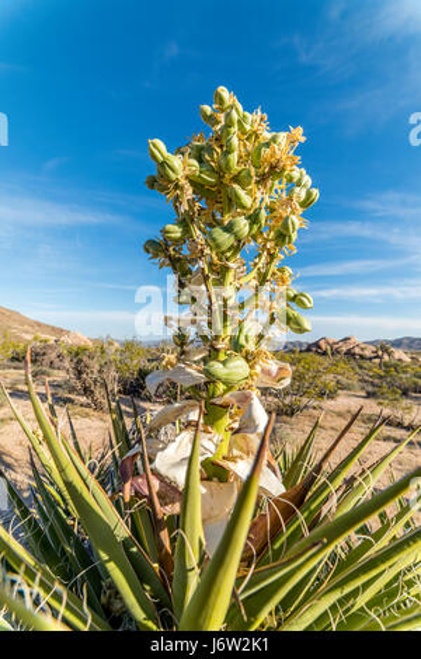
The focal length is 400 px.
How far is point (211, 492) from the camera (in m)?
0.526
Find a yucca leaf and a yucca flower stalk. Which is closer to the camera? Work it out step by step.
Yucca leaf: pixel (97, 525), depth: about 51.0 cm
Yucca flower stalk: pixel (215, 276), depth: about 58.5 cm
Comparison: 51.0 < 58.5
Closer: yucca leaf
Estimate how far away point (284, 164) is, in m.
0.571
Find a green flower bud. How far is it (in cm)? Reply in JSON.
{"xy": [228, 370], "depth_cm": 48.4}
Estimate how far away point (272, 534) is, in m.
0.565
